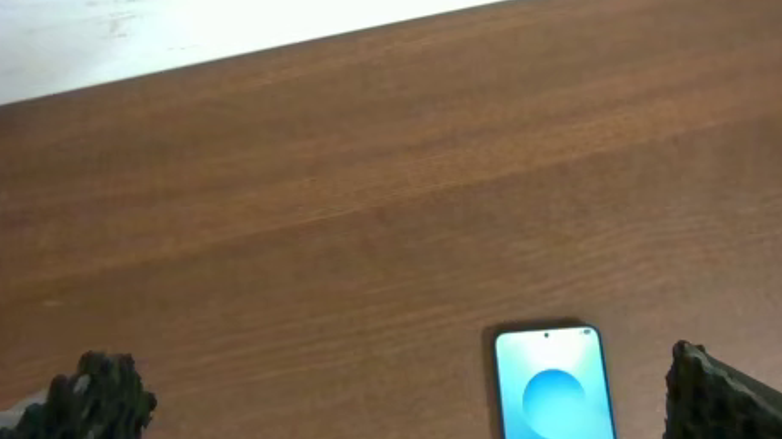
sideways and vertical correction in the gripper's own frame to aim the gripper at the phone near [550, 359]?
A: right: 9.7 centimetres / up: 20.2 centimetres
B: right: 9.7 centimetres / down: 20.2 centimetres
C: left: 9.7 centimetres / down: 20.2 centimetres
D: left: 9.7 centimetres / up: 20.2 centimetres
B
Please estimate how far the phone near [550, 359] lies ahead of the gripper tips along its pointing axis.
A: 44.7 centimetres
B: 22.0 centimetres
B
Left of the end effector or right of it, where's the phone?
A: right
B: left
A
